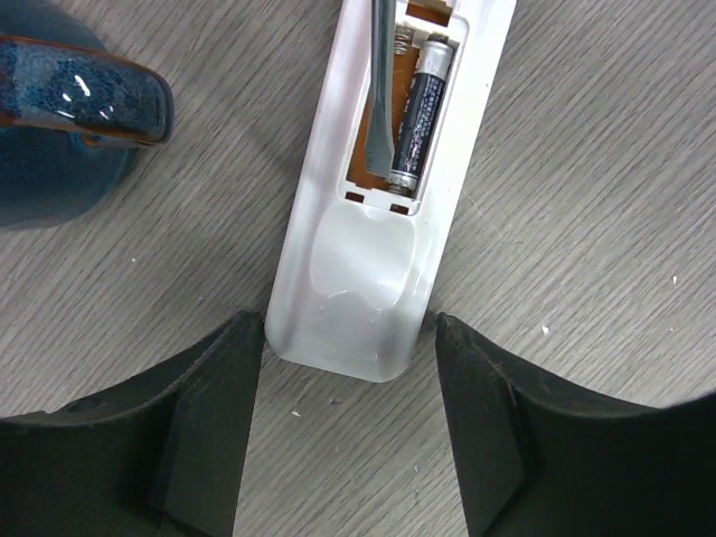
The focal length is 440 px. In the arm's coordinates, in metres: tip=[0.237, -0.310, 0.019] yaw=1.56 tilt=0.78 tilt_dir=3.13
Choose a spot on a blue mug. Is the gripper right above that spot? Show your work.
Blue mug: pixel (81, 106)
Going straight down, the gripper lands at: (349, 324)
Error right in the picture ≈ -0.047 m
Error up in the picture ≈ 0.054 m
Picture right, in the arm's axes = (cos(yaw), sin(yaw)) = (cos(1.56), sin(1.56)) = (0.011, 1.000)
Picture up, in the arm's axes = (-sin(yaw), cos(yaw)) = (-1.000, 0.011)
Move = error right × picture right + error up × picture up = -0.047 × (0.011, 1.000) + 0.054 × (-1.000, 0.011) = (-0.055, -0.046) m
Goal = tip + move = (0.237, -0.310) + (-0.055, -0.046) = (0.182, -0.356) m
Distance to move = √((-0.055)² + (-0.046)²) = 0.072 m
Lined up (within 0.02 m)? 0.072 ≥ 0.02, so no
